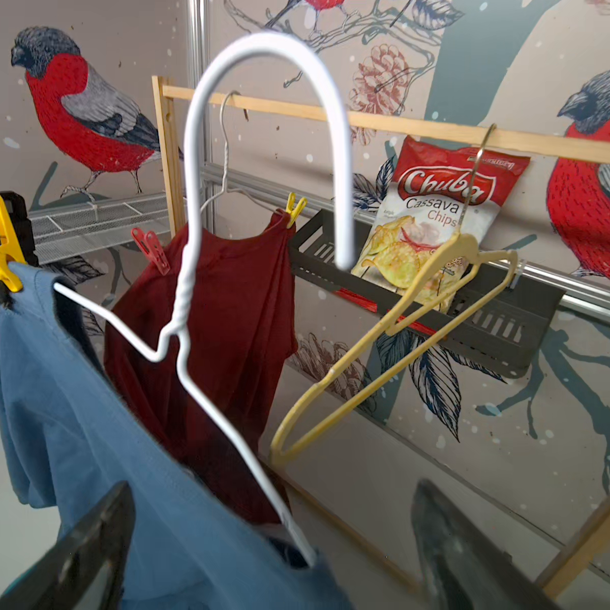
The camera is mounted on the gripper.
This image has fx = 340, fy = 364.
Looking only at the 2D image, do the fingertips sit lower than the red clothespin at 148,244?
Yes.
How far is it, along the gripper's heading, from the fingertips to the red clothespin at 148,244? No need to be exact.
27 cm or so.
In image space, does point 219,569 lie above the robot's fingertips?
No.
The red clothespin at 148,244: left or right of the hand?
Left, as far as I can tell.
